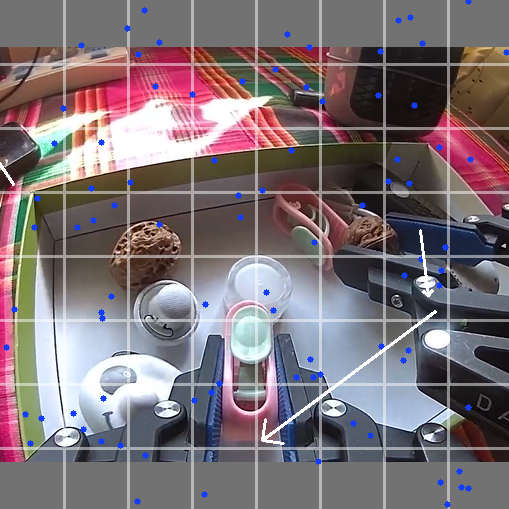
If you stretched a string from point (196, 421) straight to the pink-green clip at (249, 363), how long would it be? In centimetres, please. 3.2 cm.
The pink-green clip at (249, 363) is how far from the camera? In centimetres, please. 10.3 cm.
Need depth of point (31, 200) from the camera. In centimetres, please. 12.0 cm.
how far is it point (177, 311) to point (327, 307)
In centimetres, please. 7.3 cm.
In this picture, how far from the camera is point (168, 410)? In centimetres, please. 7.6 cm.
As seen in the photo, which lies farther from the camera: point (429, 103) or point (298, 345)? Point (429, 103).
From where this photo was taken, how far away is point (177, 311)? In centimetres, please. 10.7 cm.
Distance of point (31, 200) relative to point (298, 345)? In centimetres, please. 13.3 cm.
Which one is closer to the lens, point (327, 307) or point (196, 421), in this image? Point (196, 421).
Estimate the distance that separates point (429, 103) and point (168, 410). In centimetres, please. 28.4 cm.
